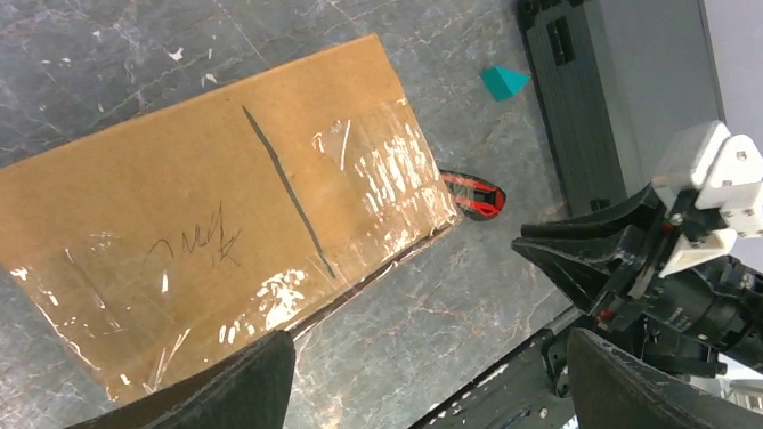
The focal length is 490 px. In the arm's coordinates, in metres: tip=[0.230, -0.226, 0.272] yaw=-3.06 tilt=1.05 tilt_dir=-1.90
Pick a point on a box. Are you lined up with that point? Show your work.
Box: at (189, 228)
Going straight down, the gripper lands at: (302, 321)
Offset right in the picture: about -0.050 m
Offset up in the picture: about 0.040 m
Picture right, in the arm's axes = (cos(yaw), sin(yaw)) = (cos(-3.06), sin(-3.06)) = (-0.997, -0.082)
Picture up, in the arm's axes = (-sin(yaw), cos(yaw)) = (0.082, -0.997)
Move = offset right * picture right + offset up * picture up = -0.050 * (-0.997, -0.082) + 0.040 * (0.082, -0.997) = (0.053, -0.036) m
New position = tip + move = (0.230, -0.226) + (0.053, -0.036) = (0.283, -0.262) m
Distance to move = sqrt(0.053^2 + (-0.036)^2) = 0.064 m
Lined up (within 0.02 m)? 0.064 >= 0.02, so no
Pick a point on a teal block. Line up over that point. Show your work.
Teal block: at (505, 82)
Going straight down, the gripper lands at: (302, 321)
Offset right in the picture: about 0.255 m
Offset up in the picture: about 0.224 m
Picture right, in the arm's axes = (cos(yaw), sin(yaw)) = (cos(-3.06), sin(-3.06)) = (-0.997, -0.082)
Picture up, in the arm's axes = (-sin(yaw), cos(yaw)) = (0.082, -0.997)
Move = offset right * picture right + offset up * picture up = 0.255 * (-0.997, -0.082) + 0.224 * (0.082, -0.997) = (-0.236, -0.244) m
New position = tip + move = (0.230, -0.226) + (-0.236, -0.244) = (-0.006, -0.470) m
Distance to move = sqrt((-0.236)^2 + (-0.244)^2) = 0.339 m
Lined up already (within 0.02 m)? 0.339 >= 0.02, so no
